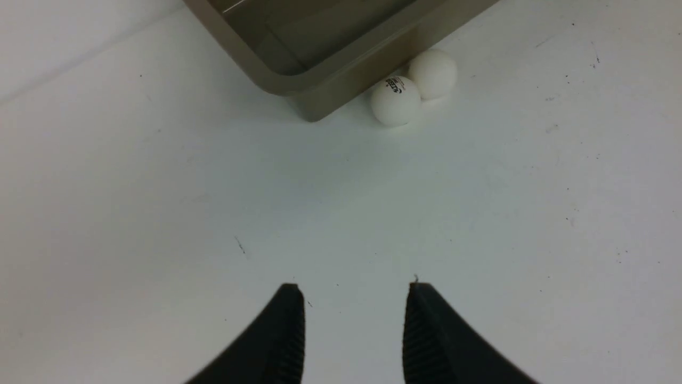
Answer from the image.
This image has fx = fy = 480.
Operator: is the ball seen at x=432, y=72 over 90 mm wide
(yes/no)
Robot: no
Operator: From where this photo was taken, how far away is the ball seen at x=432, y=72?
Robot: 38.6 cm
